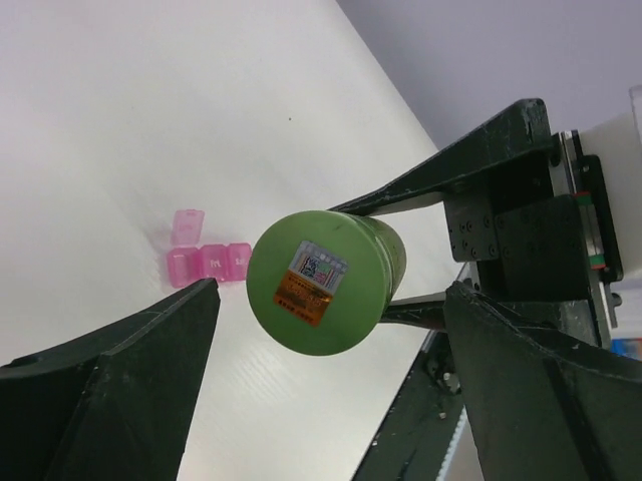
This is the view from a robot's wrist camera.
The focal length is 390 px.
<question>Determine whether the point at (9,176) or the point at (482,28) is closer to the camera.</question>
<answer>the point at (9,176)</answer>
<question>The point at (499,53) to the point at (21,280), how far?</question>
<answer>695 mm</answer>
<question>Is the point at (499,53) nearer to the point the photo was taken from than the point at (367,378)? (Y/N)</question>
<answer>N</answer>
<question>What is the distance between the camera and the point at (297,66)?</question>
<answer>568 mm</answer>
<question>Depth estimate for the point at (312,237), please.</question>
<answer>129 mm</answer>
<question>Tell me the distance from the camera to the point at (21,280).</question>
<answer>318 mm</answer>
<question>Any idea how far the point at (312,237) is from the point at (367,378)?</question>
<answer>416 mm</answer>
